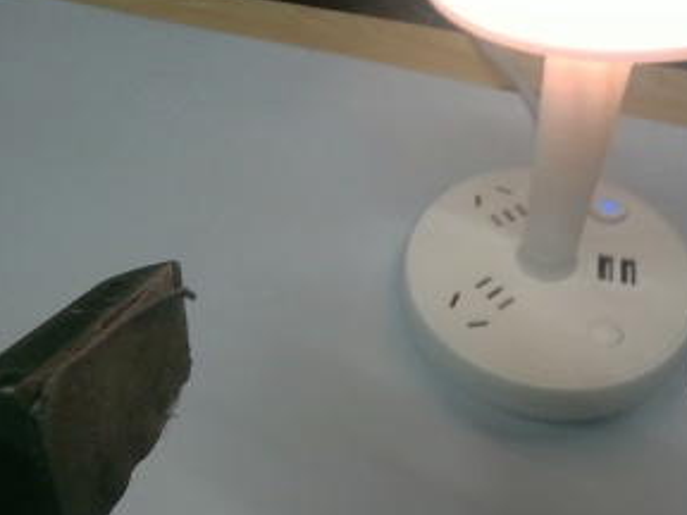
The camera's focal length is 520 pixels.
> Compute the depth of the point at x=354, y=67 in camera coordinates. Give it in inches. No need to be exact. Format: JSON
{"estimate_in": 15}
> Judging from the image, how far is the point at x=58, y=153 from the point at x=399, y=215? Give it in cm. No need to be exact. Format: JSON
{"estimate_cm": 23}
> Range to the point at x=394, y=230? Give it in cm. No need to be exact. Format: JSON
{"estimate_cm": 27}
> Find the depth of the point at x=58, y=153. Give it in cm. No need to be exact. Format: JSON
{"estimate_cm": 35}
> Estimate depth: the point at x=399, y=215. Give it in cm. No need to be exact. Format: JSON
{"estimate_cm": 27}
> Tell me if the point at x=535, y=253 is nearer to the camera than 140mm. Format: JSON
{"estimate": false}
